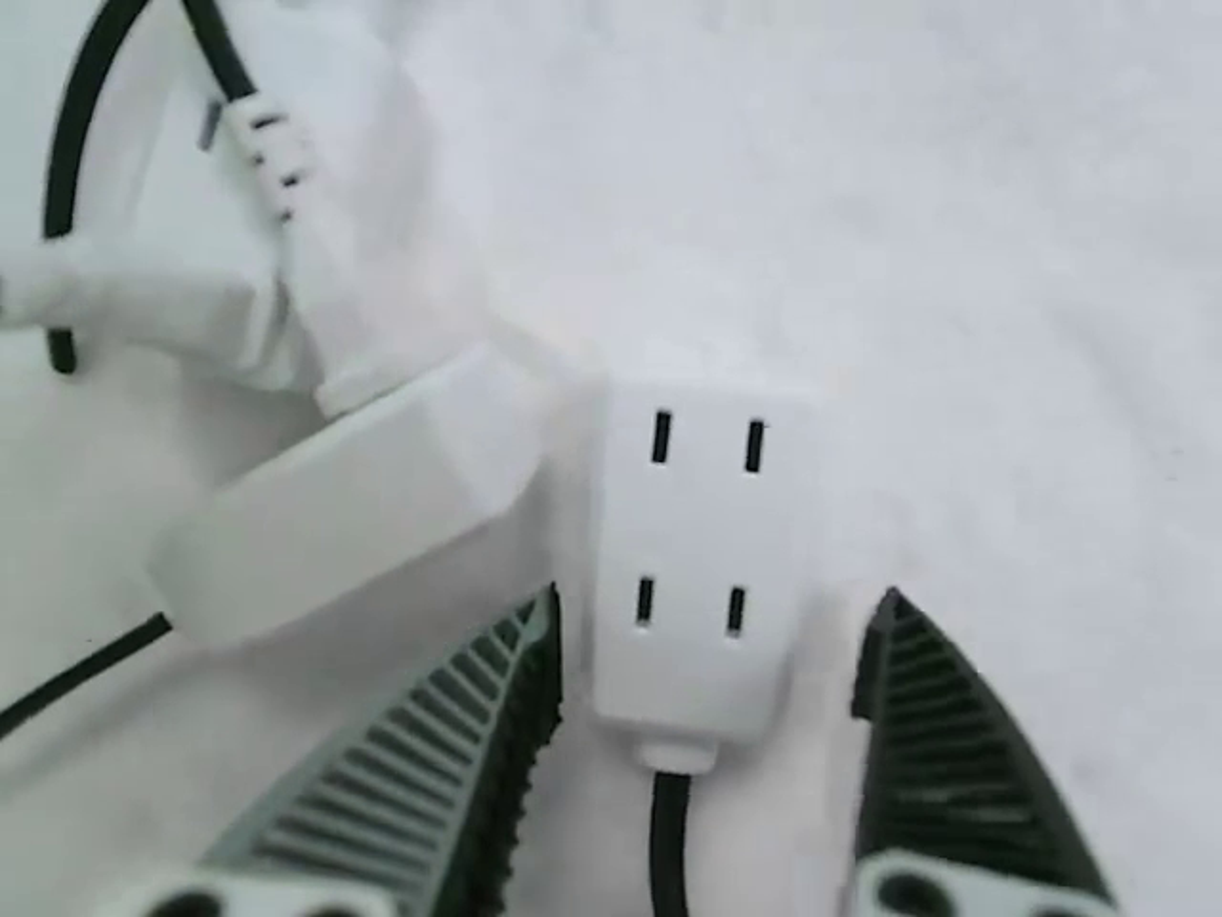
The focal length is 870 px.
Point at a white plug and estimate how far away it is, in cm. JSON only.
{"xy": [701, 554], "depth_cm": 11.3}
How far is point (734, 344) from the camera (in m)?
0.117
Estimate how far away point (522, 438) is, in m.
0.116
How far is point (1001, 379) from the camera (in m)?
0.115
